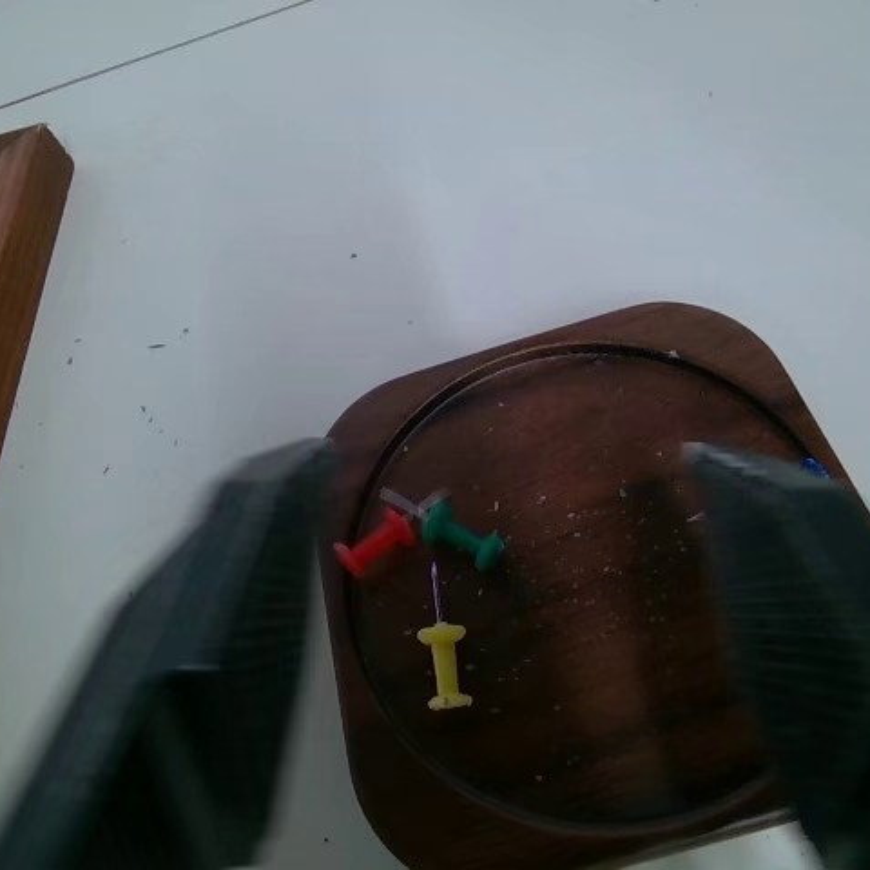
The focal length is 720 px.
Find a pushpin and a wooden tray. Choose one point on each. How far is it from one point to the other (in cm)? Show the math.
Pushpin: at (392, 533), depth: about 12.6 cm
Wooden tray: at (606, 742), depth: about 10.4 cm
Offset across the image: about 4.3 cm
Depth offset = 12.6 - 10.4 = 2.2 cm
Total distance = sqrt(offset across the image^2 + depth offset^2) = sqrt(4.3^2 + 2.2^2) = 4.8 cm
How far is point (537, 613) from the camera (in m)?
0.116
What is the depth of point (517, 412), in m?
0.137
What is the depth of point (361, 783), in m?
0.110
